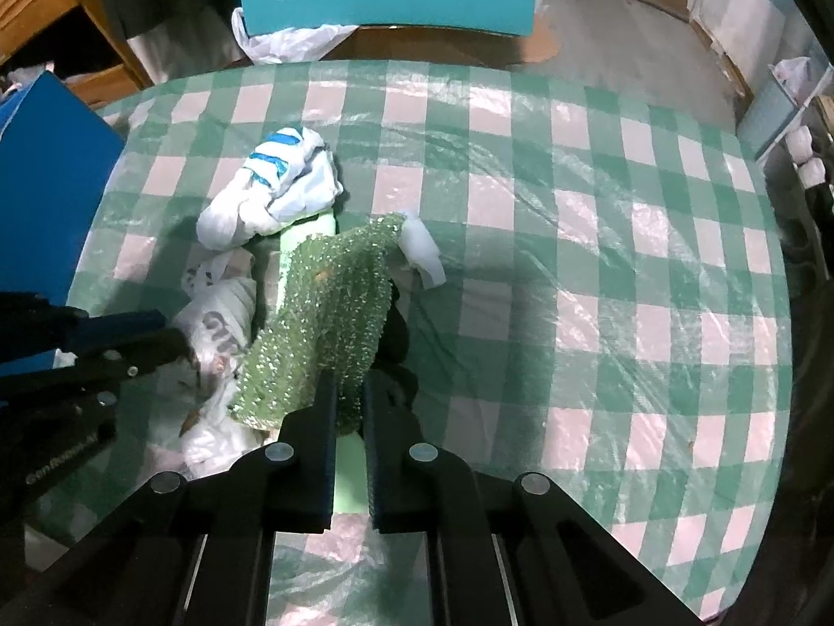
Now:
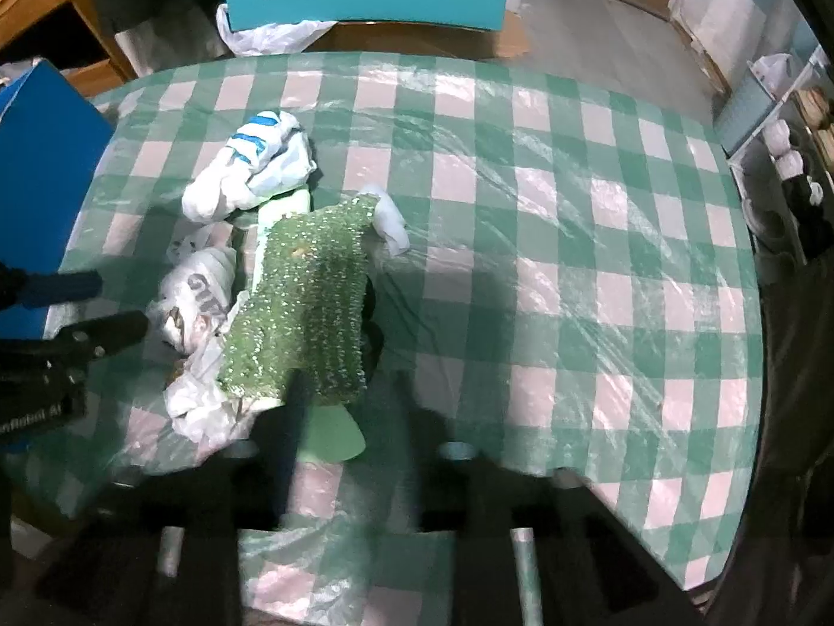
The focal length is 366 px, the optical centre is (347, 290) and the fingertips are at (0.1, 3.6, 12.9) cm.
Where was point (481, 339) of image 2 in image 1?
[519, 380]
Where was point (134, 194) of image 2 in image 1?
[146, 213]
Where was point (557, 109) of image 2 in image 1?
[596, 125]
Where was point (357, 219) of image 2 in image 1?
[381, 239]
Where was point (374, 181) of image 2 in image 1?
[406, 204]
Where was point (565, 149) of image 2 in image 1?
[607, 170]
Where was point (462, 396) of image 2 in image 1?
[497, 440]
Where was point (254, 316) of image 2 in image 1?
[272, 343]
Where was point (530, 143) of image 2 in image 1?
[570, 163]
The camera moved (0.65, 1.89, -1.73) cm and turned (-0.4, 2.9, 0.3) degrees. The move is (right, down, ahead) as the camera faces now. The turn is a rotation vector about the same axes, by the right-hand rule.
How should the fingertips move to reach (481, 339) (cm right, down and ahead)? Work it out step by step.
In image 1: (519, 380)
Lens distortion: too large to triangulate
Depth by eye ≈ 20.7 cm
Right of the camera ≈ 8.0 cm
Down from the camera ≈ 3.0 cm
Offset = (right, down, depth) - fingertips = (8.0, 3.0, 20.7) - (0.1, 3.6, 12.9) = (7.9, -0.6, 7.8) cm
Would closing now pinch that exact spot? no
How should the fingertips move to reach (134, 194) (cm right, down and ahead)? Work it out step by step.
In image 1: (146, 213)
Lens distortion: too large to triangulate
Depth by eye ≈ 25.2 cm
Right of the camera ≈ -17.2 cm
Down from the camera ≈ -7.7 cm
Offset = (right, down, depth) - fingertips = (-17.2, -7.7, 25.2) - (0.1, 3.6, 12.9) = (-17.3, -11.3, 12.3) cm
Would closing now pinch that exact spot? no
